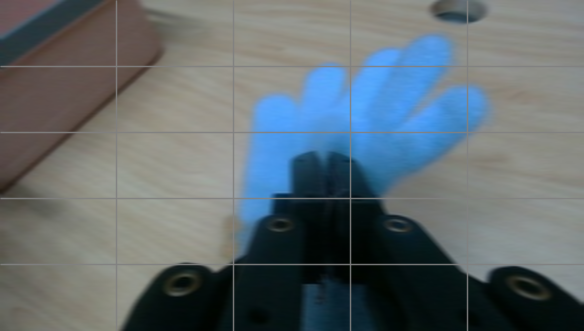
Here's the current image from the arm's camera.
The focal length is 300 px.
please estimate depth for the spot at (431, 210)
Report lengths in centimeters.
18.4 cm
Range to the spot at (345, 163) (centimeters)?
9.5 cm
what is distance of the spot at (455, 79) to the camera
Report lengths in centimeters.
24.1 cm
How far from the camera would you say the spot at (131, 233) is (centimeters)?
20.7 cm
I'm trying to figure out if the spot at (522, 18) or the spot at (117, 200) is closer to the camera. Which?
the spot at (117, 200)
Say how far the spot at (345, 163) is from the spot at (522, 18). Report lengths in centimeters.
29.2 cm
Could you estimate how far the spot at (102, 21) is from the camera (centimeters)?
25.5 cm
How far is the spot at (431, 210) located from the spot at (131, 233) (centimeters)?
20.0 cm
